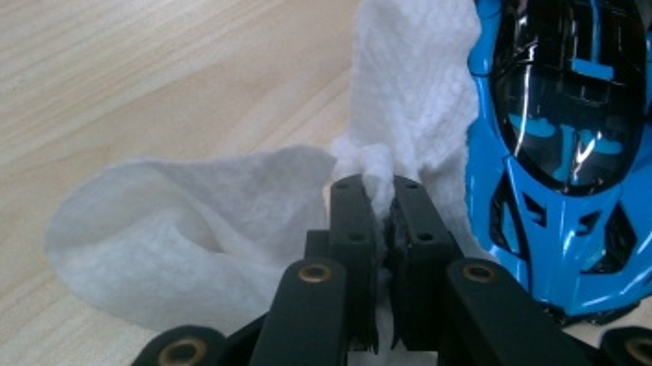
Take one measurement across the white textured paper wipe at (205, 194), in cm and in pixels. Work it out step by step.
Actual size ~ 12.1 cm
Endpoints: (46, 248), (475, 105)
Size in the image = sqrt((475 - 46)**2 + (248 - 105)**2) = 452 px
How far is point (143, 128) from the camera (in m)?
0.127
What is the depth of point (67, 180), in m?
0.119
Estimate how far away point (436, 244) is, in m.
0.068
